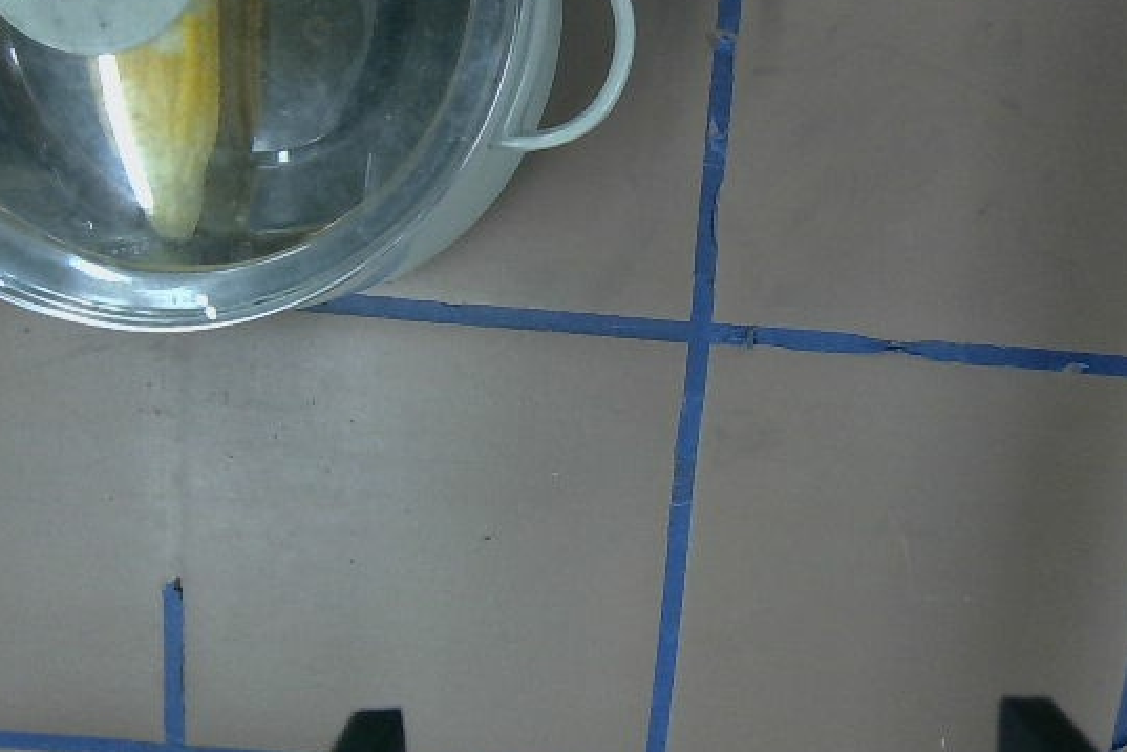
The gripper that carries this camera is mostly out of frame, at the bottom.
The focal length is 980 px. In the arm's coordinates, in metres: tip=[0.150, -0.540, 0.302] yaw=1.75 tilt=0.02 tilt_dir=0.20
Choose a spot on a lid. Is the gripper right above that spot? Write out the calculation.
Lid: pixel (183, 156)
Going straight down, the gripper lands at: (650, 409)
Offset right in the picture ≈ -0.163 m
Offset up in the picture ≈ 0.113 m
Picture right, in the arm's axes = (cos(yaw), sin(yaw)) = (cos(1.75), sin(1.75)) = (-0.178, 0.984)
Picture up, in the arm's axes = (-sin(yaw), cos(yaw)) = (-0.984, -0.178)
Move = offset right * picture right + offset up * picture up = -0.163 * (-0.178, 0.984) + 0.113 * (-0.984, -0.178) = (-0.082, -0.181) m
New position = tip + move = (0.150, -0.540) + (-0.082, -0.181) = (0.068, -0.721) m
Length of the move = sqrt((-0.082)^2 + (-0.181)^2) = 0.199 m
Lined up (within 0.02 m)? 0.199 >= 0.02, so no
